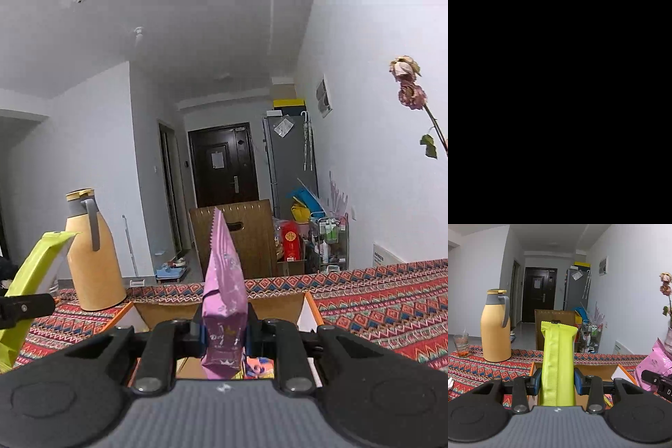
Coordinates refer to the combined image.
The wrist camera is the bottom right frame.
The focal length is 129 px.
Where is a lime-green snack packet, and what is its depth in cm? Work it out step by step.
Location: (558, 358)
Edge pixels: (542, 363), (573, 364)
Apparent span = sqrt((573 - 542)^2 + (364 - 363)^2) = 31 px
Real span: about 3.4 cm
Distance from the camera = focal length * real span / apparent span = 129 * 3.4 / 31 = 14.1 cm
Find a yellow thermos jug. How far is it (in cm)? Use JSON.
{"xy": [495, 327], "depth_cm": 47.6}
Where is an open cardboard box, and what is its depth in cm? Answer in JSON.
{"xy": [595, 370], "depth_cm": 45.6}
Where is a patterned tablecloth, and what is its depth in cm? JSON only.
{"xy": [474, 367], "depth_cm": 44.6}
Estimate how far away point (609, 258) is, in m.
1.745
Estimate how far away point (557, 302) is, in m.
4.672
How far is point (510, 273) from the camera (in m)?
2.794
